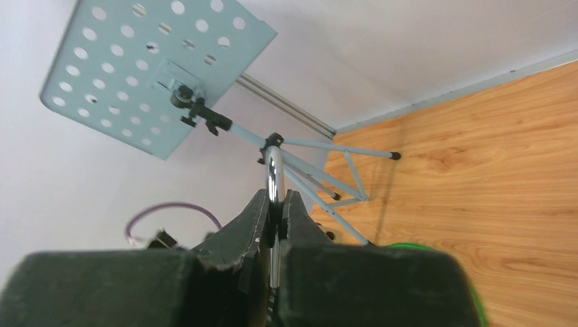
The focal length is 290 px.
Prompt: how far between the spot at pixel (x=95, y=222) and the spot at pixel (x=97, y=179)
Answer in cm.
Response: around 10 cm

Prompt: Quick one: depth of the spot at pixel (x=483, y=178), in cm?
Response: around 52 cm

Prompt: Is the spot at pixel (x=519, y=99) less than 30 cm from the camera?
Response: nope

Prompt: Say the depth of the spot at pixel (x=375, y=290). Answer in cm.
Response: around 3 cm

Prompt: how far is it the spot at pixel (x=468, y=86) to the spot at pixel (x=416, y=308)
Answer in cm.
Response: around 74 cm

Prompt: Tell me how far into the scene the spot at pixel (x=97, y=179) sits, measured from the camera. Answer in cm.
Response: around 70 cm

Prompt: The spot at pixel (x=468, y=86) or the spot at pixel (x=416, y=308), farther from camera?
Response: the spot at pixel (x=468, y=86)

Prompt: For this image, is the spot at pixel (x=95, y=222) less than 30 cm away from the camera?
Response: nope

